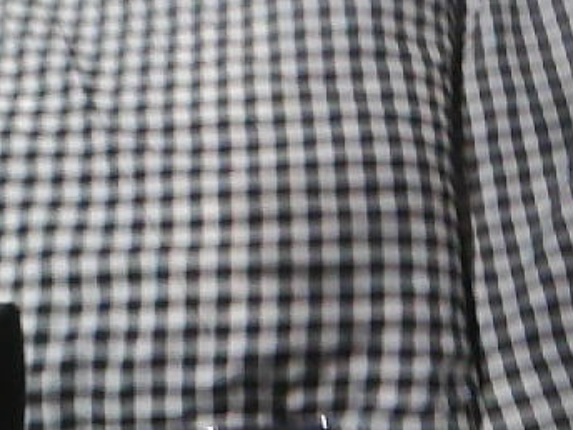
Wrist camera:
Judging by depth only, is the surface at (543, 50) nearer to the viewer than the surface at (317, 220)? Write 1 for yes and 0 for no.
0

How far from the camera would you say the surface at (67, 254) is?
60.6 cm

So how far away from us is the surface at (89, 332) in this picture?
58.0 cm

